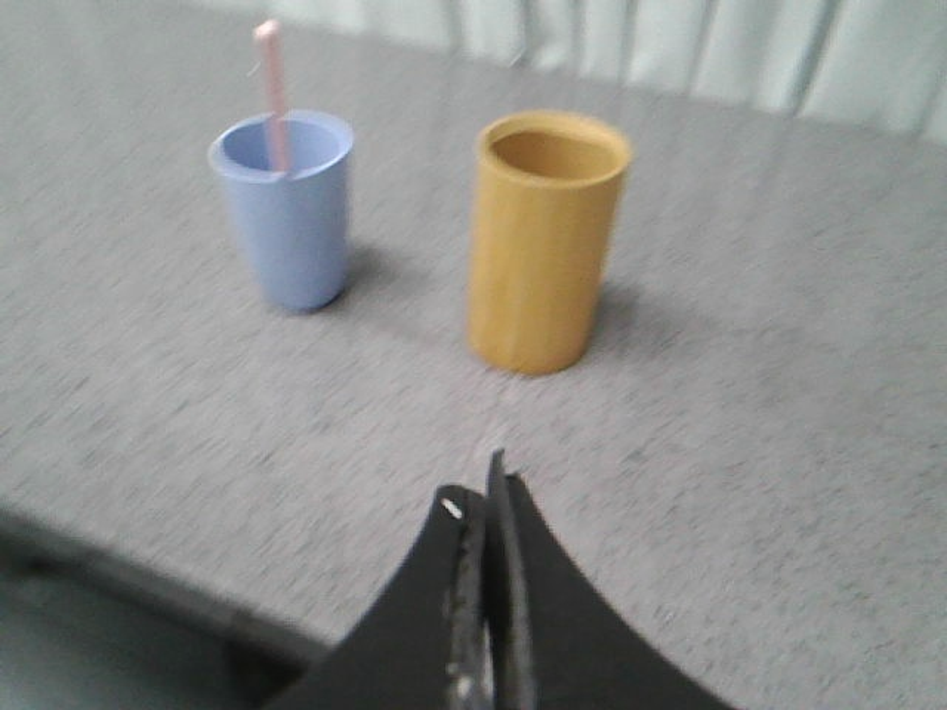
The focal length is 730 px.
If the photo were rotated 180 degrees, would the tall yellow-brown bamboo cylinder located at (551, 166) be to the left or right of the blue cup?
=> Left
Is the tall yellow-brown bamboo cylinder located at (551, 166)'s pixel column index in the image lower than the blue cup's?
=> No
